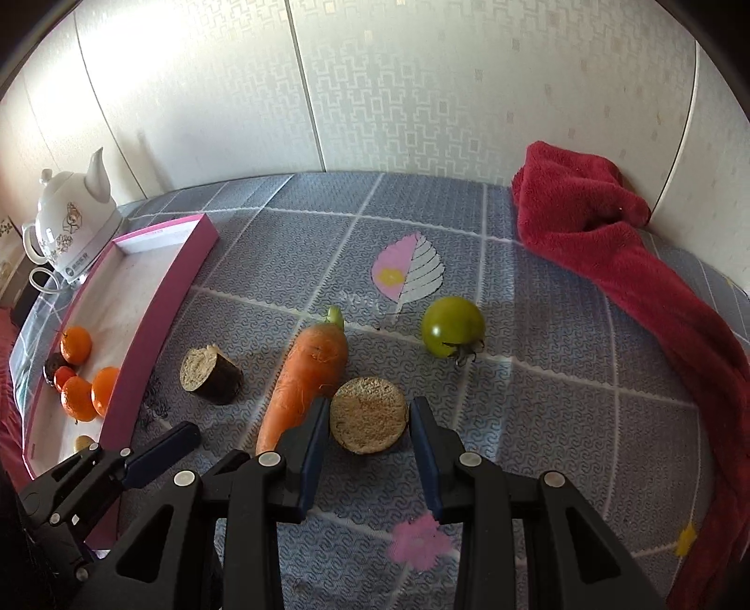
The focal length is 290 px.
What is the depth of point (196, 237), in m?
0.211
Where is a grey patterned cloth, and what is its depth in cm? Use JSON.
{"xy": [571, 388], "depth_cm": 13.3}
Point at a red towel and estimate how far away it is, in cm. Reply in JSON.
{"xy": [579, 219], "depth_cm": 14.7}
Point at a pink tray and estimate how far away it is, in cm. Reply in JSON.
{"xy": [134, 291], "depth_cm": 22.4}
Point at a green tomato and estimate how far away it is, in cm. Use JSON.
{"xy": [451, 323], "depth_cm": 13.3}
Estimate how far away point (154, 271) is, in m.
0.232
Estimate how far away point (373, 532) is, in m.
0.110
